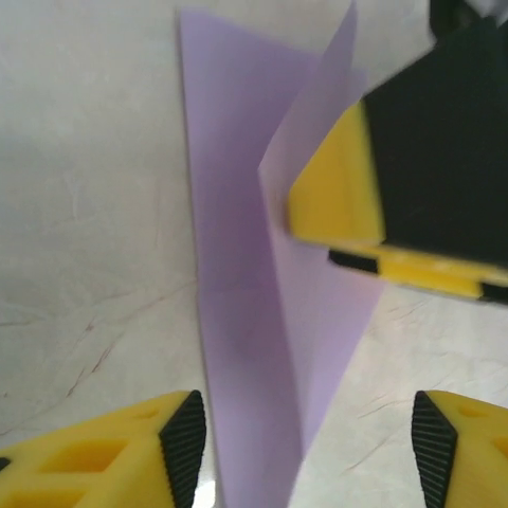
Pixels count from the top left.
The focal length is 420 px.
**Question:** How far in front of the tool tip does the thin light-purple paper at (241, 318) sit along the tool axis, ignoring sideways offset? Measure in inches.
**Answer:** 2.3 inches.

**Question:** In the left-right direction, how far is the thin light-purple paper at (241, 318) from the fingers? Measure in inches.
**Answer:** 0.9 inches to the left.

